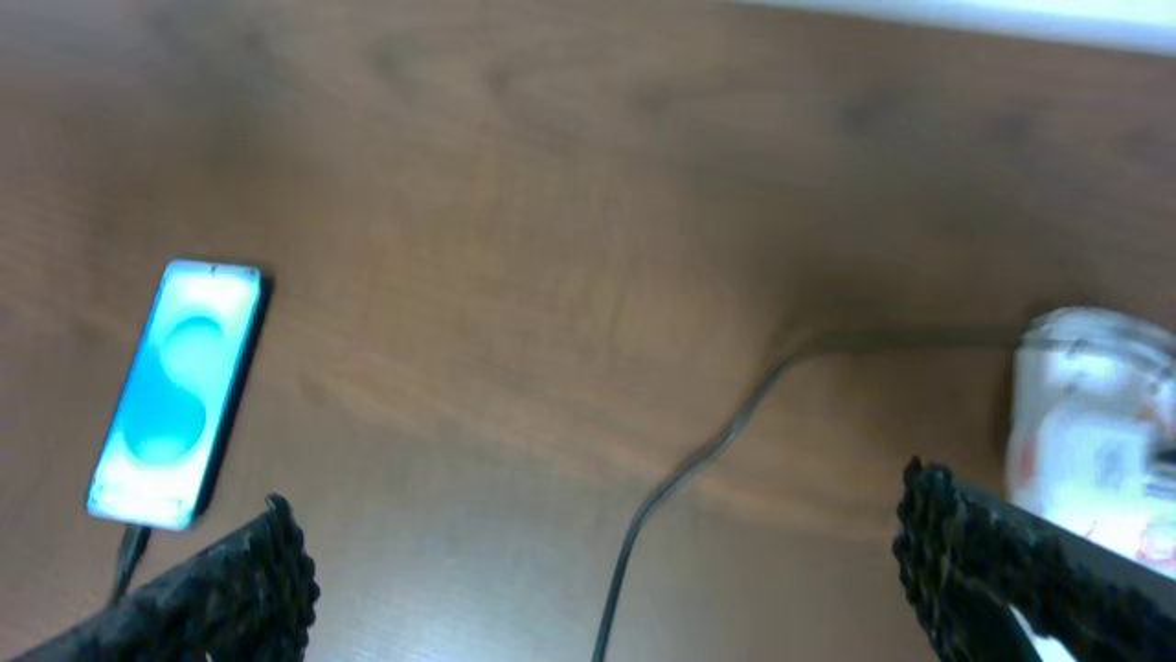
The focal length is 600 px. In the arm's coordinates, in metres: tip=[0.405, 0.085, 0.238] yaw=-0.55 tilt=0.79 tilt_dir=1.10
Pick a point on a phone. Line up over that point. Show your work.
Phone: pixel (160, 453)
Going straight down, the gripper lands at: (619, 549)
Gap right in the image ~ -0.272 m
Gap up in the image ~ 0.050 m
Image right, in the arm's axes = (cos(yaw), sin(yaw)) = (cos(-0.55), sin(-0.55)) = (0.853, -0.523)
Image up, in the arm's axes = (-sin(yaw), cos(yaw)) = (0.523, 0.853)
Move = gap right * image right + gap up * image up = -0.272 * (0.853, -0.523) + 0.050 * (0.523, 0.853) = (-0.206, 0.185) m
Goal = tip + move = (0.405, 0.085) + (-0.206, 0.185) = (0.199, 0.270) m
Distance to move = sqrt((-0.206)**2 + 0.185**2) = 0.277 m
Lined up already (within 0.02 m)? 0.277 >= 0.02, so no
